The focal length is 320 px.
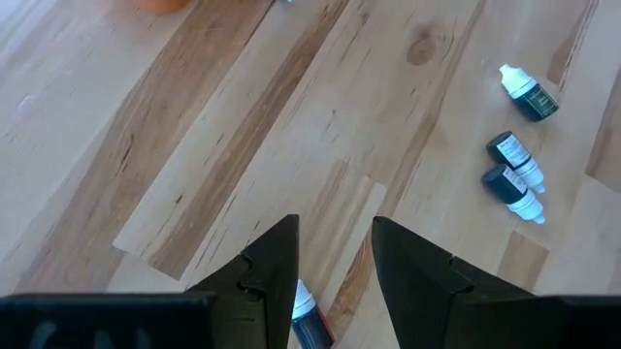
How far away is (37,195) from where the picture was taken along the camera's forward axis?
0.18 m

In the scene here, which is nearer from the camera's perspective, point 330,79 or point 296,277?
point 296,277

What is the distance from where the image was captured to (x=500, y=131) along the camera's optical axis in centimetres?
23.6

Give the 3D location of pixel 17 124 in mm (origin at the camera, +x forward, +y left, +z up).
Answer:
(185, 176, 32)

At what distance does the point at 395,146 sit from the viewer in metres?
0.22

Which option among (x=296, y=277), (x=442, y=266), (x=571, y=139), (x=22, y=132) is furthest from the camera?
(x=571, y=139)

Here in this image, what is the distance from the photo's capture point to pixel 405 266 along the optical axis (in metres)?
0.08

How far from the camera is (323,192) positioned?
0.679ft

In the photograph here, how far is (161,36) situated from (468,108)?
0.734 feet

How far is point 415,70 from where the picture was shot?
9.20 inches

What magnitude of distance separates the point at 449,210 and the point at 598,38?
0.698 ft

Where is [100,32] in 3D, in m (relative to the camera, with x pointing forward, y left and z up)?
(0.202, 0.138, 0.095)

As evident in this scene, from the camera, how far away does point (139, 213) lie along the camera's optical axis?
7.37 inches

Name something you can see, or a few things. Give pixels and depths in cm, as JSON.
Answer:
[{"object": "red-capped bottle", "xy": [305, 317], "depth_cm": 17.6}]

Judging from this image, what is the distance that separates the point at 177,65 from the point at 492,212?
24.0cm

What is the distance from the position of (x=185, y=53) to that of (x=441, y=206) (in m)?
0.20

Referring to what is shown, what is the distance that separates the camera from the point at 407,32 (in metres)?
0.24
